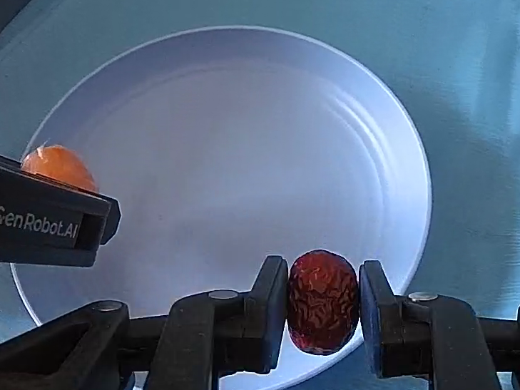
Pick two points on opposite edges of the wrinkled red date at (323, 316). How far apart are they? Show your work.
Actual size ~ 2.7 cm
Opposite edges: (323, 249), (323, 355)
Size in pixels = 355 - 249 = 106 px
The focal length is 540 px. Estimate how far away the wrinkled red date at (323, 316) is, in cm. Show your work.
Depth = focal length * actual size / size in pixels = 540 * 2.7 / 106 = 13.8 cm
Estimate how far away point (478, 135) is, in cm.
27.5
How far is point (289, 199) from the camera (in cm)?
24.9
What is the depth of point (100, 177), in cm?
25.1
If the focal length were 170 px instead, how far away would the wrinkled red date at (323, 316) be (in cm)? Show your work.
Depth = focal length * actual size / size in pixels = 170 * 2.7 / 106 = 4.3 cm
